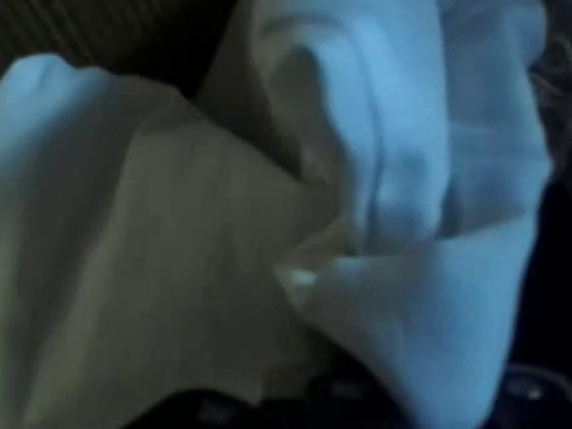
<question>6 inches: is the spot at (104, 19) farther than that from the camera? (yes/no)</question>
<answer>yes</answer>
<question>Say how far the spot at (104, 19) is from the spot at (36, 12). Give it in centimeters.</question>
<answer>about 2.0 centimeters</answer>
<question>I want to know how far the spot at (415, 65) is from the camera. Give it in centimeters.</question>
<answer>about 15.0 centimeters</answer>
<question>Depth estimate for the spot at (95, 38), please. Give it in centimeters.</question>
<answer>about 22.0 centimeters</answer>
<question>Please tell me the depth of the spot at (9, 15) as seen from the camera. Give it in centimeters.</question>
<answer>about 19.9 centimeters</answer>
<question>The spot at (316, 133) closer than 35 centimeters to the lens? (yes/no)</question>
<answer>yes</answer>
